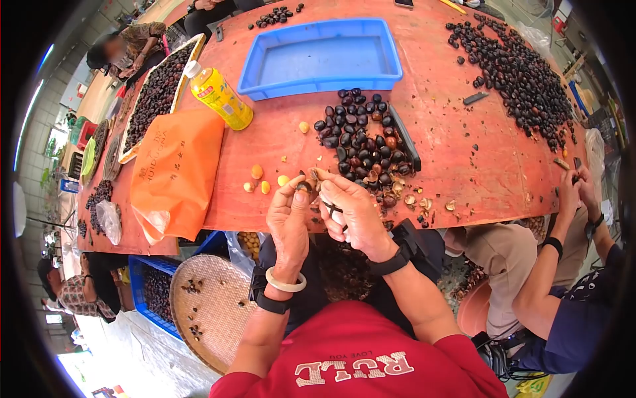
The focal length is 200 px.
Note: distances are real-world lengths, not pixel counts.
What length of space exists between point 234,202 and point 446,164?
449 millimetres

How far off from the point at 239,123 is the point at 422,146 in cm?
39.7

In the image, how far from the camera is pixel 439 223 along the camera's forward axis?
0.341m

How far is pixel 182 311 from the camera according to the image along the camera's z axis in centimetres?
62.6

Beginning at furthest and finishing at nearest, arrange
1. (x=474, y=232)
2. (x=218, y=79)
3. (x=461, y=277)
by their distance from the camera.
(x=461, y=277) > (x=474, y=232) > (x=218, y=79)

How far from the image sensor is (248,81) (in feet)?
1.359

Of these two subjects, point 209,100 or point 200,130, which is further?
point 200,130

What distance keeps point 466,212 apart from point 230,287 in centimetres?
76.6

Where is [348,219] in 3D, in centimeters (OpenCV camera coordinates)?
(3.3, 3.1, 27.0)

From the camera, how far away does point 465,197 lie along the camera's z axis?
34.0cm

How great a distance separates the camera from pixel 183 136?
0.378 meters

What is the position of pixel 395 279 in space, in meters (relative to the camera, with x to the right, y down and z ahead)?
(0.109, 0.127, 0.279)

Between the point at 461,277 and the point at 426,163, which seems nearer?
the point at 426,163

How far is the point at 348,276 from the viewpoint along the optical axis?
71.0cm

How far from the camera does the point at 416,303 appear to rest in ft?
0.887

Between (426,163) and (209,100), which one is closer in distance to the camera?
(209,100)

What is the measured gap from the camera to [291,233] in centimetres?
28.0

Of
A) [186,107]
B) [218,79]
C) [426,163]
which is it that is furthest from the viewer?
[186,107]

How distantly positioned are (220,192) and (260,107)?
0.223 metres

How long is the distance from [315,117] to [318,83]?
8.1 cm

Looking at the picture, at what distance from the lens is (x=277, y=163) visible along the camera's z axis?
0.410 meters

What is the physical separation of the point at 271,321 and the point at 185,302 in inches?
26.61

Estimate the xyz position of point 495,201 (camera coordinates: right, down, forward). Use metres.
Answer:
(0.372, 0.012, 0.324)
